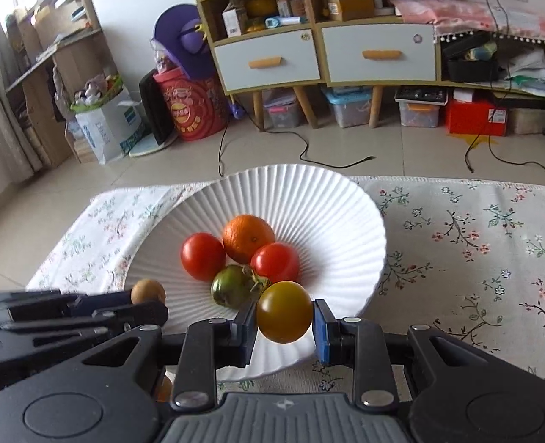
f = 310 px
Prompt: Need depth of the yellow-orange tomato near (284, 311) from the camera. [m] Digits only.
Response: 0.128

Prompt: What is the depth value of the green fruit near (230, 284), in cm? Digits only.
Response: 22.7

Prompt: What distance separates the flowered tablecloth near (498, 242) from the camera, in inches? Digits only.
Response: 8.9

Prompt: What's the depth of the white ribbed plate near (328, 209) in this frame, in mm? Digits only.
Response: 258

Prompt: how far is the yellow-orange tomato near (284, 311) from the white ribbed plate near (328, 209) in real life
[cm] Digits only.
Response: 14.5

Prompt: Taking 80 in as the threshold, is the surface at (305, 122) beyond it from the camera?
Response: No.

